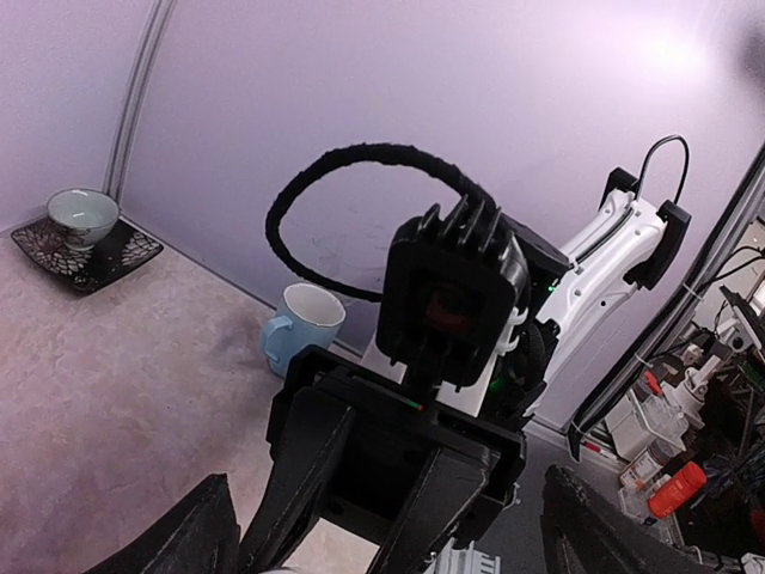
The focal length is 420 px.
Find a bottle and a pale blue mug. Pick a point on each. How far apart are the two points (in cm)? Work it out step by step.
Bottle: pixel (686, 483), depth: about 53.6 cm
Pale blue mug: pixel (308, 317), depth: about 52.5 cm
Offset across the image: about 67.9 cm
Depth offset = 53.6 - 52.5 = 1.1 cm
Straight-line distance = sqrt(offset across the image^2 + depth offset^2) = sqrt(67.9^2 + 1.1^2) = 67.9 cm
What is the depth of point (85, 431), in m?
0.34
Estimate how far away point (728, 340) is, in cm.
61.4
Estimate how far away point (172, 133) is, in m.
0.67
